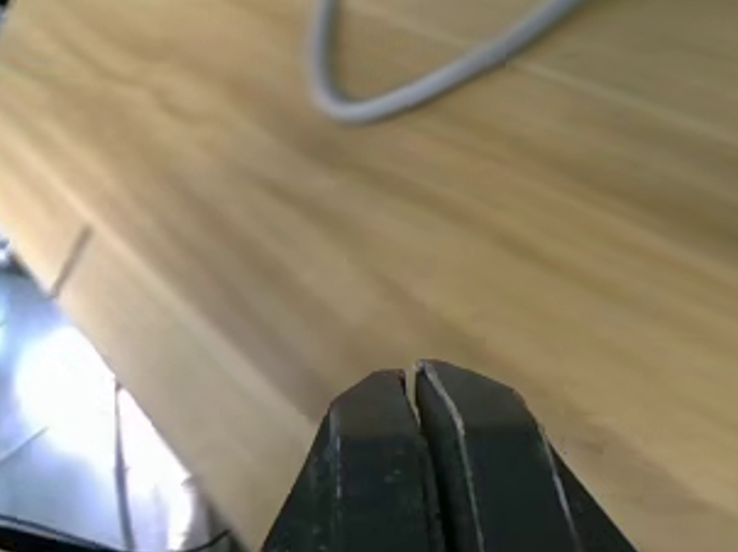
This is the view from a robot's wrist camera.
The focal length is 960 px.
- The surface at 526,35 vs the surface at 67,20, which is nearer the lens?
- the surface at 526,35
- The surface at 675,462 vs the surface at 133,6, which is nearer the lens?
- the surface at 675,462
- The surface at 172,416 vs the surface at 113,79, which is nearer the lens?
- the surface at 172,416
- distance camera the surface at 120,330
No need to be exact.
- Its depth is about 45cm.
